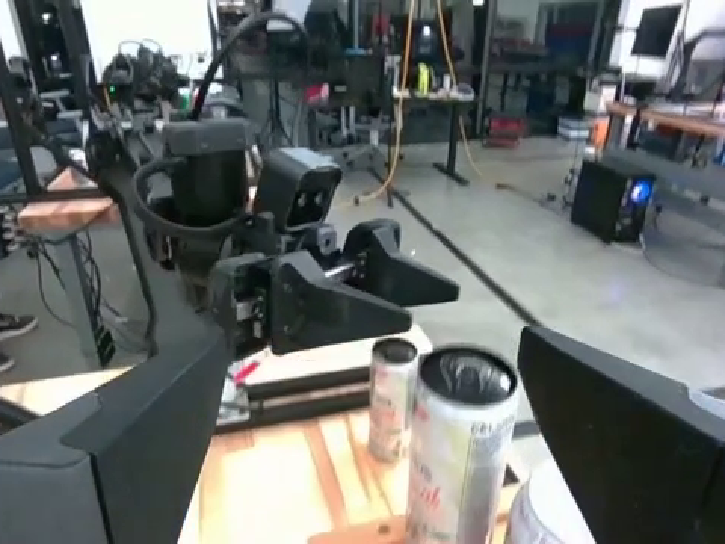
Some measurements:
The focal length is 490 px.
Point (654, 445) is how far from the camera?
Approx. 0.2 ft.

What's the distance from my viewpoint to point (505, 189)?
Approx. 14.6 ft.

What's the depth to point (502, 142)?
Approx. 18.6 ft.

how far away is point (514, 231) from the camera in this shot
Approx. 11.7 ft.

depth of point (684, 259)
Approx. 10.4 ft.

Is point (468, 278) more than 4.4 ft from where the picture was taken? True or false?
True.

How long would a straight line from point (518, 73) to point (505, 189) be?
Approx. 5.2 ft.

